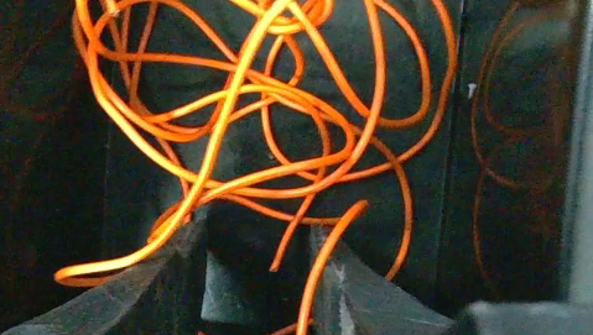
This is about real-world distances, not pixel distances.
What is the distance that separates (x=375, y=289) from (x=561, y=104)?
0.042 m

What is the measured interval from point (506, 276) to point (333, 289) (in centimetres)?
3.1

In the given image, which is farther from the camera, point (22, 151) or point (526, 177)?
point (22, 151)

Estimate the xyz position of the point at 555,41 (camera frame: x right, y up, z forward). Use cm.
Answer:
(4.1, 2.0, 8.6)

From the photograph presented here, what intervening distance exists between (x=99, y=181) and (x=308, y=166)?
0.060 meters

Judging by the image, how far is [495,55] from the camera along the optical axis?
0.116m

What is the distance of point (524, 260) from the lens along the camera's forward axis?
9.0 centimetres

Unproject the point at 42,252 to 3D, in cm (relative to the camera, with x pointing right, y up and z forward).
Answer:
(-5.9, -2.0, 12.3)

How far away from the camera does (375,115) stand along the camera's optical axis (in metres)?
0.133

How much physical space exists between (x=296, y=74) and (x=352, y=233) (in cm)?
4.7

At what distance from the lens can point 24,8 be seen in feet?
0.360

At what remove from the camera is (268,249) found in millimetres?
155

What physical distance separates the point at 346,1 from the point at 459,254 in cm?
7.4

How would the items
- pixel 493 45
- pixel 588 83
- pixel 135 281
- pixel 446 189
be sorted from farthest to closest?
pixel 446 189
pixel 493 45
pixel 135 281
pixel 588 83

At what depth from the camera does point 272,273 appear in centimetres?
15.5

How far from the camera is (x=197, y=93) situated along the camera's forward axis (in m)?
0.153

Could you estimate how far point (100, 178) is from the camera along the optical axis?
151mm

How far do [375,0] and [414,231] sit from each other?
0.064 meters

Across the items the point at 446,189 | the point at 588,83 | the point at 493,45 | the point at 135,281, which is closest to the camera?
the point at 588,83

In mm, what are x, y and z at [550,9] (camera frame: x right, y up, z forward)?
(42, 26, 90)

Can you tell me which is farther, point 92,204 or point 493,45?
point 92,204

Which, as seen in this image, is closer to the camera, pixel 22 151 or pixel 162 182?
pixel 22 151

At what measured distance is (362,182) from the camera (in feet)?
0.498
